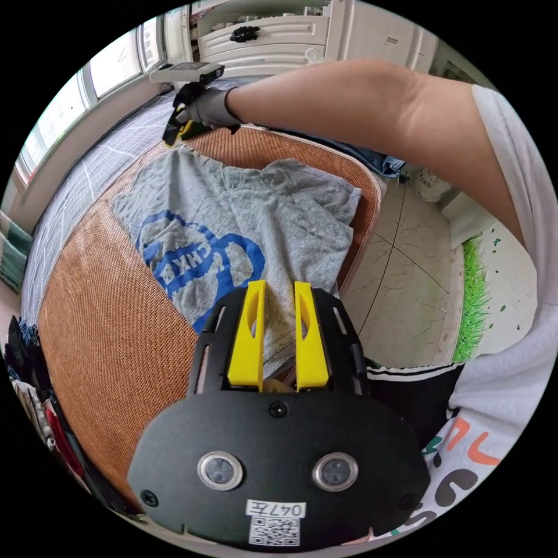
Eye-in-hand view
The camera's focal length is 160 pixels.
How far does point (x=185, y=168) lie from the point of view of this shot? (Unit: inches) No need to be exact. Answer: 17 inches
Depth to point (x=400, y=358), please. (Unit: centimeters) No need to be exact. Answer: 113 centimeters
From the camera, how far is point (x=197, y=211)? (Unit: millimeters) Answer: 381 millimeters
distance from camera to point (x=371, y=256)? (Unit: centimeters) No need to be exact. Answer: 136 centimeters
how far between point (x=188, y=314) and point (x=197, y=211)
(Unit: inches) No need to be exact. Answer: 11 inches
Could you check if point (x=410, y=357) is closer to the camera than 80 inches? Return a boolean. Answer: true
